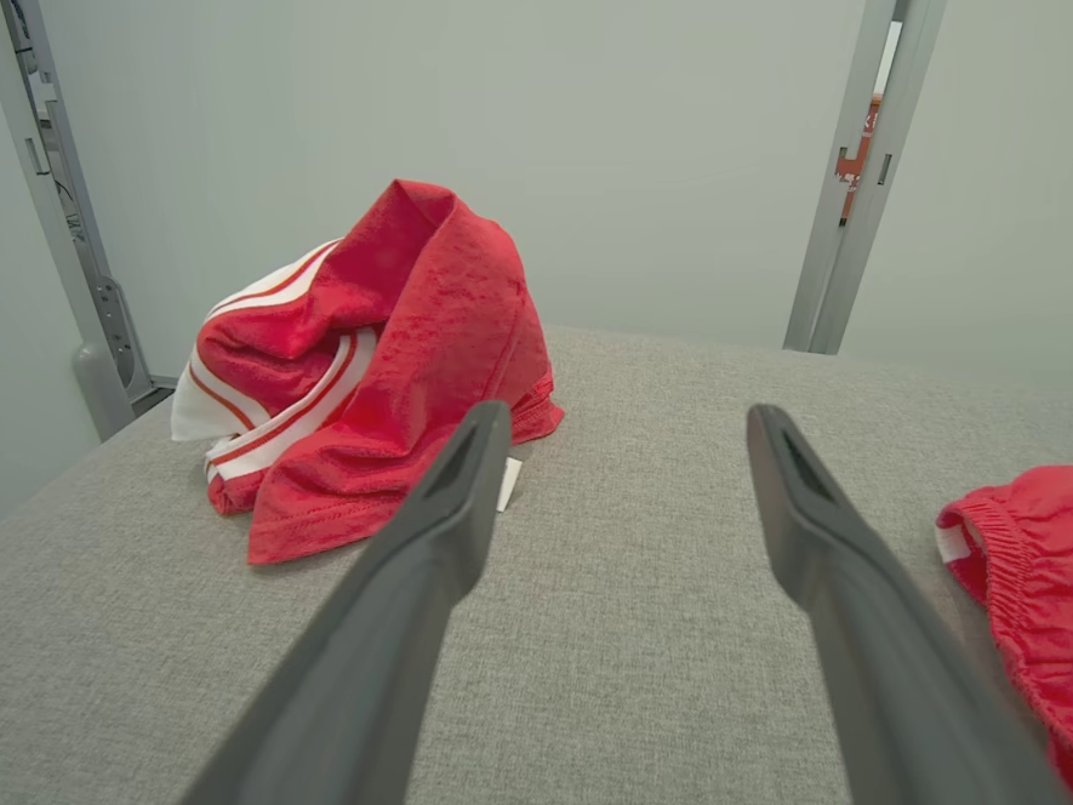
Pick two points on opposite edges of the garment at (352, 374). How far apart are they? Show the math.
Physical span ≈ 16.5 cm
Edges: (206, 458), (524, 278)
Span in the image = sqrt((524 - 206)^2 + (458 - 278)^2) = 365 px
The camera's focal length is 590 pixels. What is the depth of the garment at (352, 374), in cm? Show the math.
Depth = focal length * physical span / span in the image = 590 * 16.5 / 365 = 26.7 cm
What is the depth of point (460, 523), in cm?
8.1
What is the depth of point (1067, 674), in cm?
20.7
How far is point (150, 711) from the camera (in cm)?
19.7
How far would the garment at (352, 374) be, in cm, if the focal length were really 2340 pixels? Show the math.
Depth = focal length * physical span / span in the image = 2340 * 16.5 / 365 = 105.8 cm
